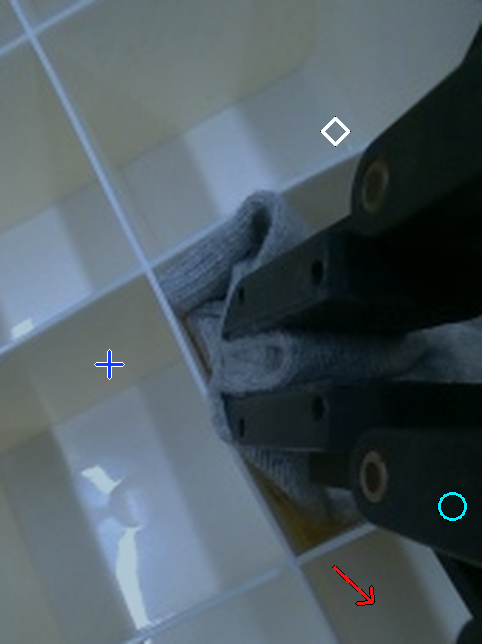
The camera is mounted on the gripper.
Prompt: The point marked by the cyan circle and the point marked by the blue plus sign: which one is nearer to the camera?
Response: The point marked by the cyan circle

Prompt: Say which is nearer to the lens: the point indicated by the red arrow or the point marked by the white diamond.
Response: The point indicated by the red arrow

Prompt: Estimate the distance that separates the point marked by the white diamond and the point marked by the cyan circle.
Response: ~216 millimetres

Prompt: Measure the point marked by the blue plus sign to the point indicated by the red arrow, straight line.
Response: ~120 millimetres

